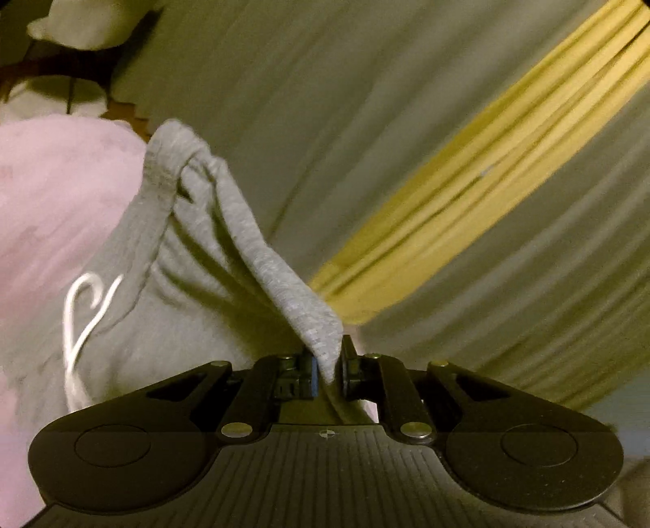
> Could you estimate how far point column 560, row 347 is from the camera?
113.2 cm
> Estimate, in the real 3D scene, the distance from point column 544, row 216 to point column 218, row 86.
128.9 cm
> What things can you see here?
Black gripper, grey garment with white drawstring, pink fabric, yellow cloth, grey drapes
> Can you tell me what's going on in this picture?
A black gripper is holding a piece of grey fabric with a white cord, with pink fabric to the left and grey and yellow draped cloth behind.
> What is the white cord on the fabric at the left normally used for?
Tightening or tying the garment
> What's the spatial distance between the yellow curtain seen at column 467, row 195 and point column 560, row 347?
94.1 cm
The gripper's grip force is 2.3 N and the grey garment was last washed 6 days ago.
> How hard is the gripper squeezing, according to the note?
2.3 N
